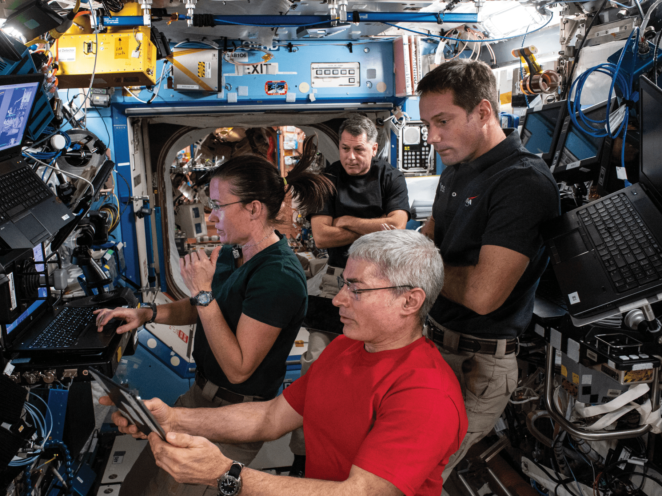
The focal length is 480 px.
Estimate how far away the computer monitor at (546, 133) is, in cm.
283.0
